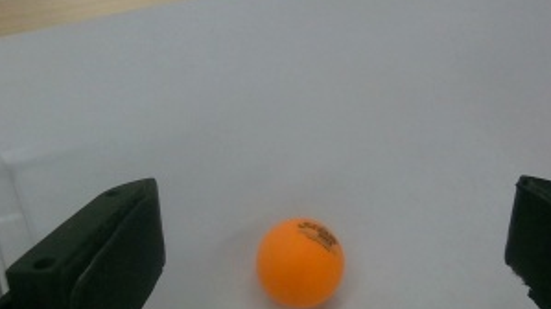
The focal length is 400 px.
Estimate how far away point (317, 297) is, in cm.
17.3
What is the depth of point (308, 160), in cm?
24.7
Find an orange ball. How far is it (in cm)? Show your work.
Pixel: (301, 262)
Edges: (257, 263), (343, 263)
Span in the image = 343 - 257 = 86 px
True span ≈ 3.8 cm
Distance = focal length * true span / span in the image = 400 * 3.8 / 86 = 17.7 cm
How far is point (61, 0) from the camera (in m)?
0.341
